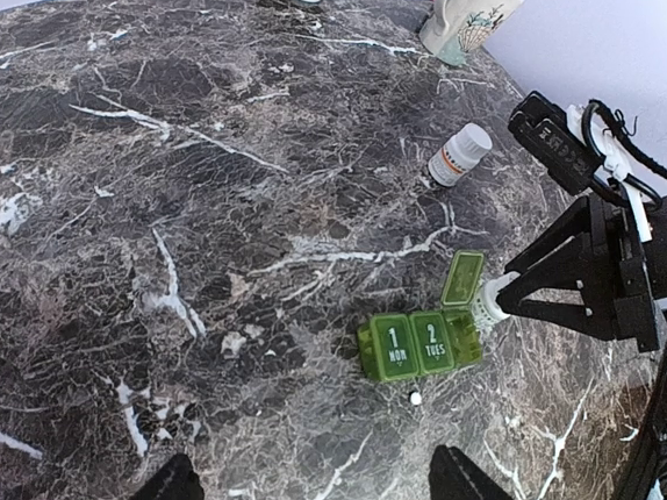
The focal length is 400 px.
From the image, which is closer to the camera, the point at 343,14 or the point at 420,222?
the point at 420,222

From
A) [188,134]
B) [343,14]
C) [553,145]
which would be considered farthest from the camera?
[343,14]

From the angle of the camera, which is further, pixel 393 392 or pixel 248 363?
pixel 393 392

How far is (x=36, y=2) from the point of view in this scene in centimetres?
25.8

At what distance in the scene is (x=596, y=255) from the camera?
0.176 metres

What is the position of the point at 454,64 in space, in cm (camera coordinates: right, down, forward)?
(17.2, -25.8, 50.1)

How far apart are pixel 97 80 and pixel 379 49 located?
318 millimetres

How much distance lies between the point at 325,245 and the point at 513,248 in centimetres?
20.6

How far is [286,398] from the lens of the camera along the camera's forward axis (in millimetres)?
212

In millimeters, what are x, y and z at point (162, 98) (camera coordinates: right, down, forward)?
(-128, -116, 268)

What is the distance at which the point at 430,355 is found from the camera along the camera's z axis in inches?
9.36

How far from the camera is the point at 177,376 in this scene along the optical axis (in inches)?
7.55

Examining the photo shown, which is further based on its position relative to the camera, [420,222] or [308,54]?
[308,54]

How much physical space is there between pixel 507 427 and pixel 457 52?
454 millimetres

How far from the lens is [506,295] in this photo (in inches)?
9.40

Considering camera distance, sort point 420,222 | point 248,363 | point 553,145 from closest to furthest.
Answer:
1. point 553,145
2. point 248,363
3. point 420,222

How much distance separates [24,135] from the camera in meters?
0.206

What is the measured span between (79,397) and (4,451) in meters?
0.053

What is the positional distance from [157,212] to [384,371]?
0.166 meters

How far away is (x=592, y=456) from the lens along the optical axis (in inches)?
11.67

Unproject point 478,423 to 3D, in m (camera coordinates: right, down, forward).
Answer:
(0.107, 0.125, 0.259)

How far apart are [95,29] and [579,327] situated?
435mm

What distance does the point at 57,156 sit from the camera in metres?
0.212
